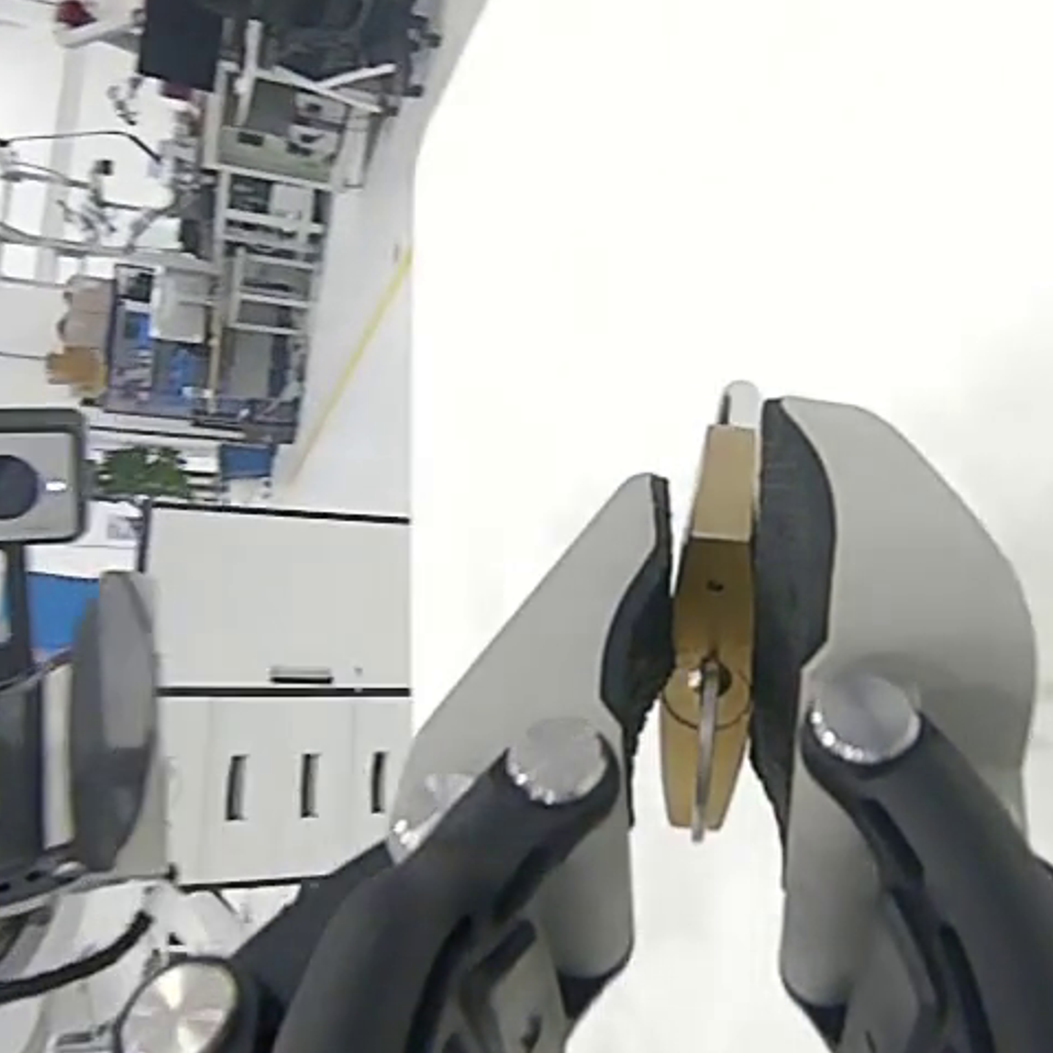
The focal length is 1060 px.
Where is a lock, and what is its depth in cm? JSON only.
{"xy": [700, 601], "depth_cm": 11.4}
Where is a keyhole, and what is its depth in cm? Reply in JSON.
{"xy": [708, 693], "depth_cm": 11.5}
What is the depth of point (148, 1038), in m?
0.068
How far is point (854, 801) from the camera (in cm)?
8.1
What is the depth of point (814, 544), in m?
0.103
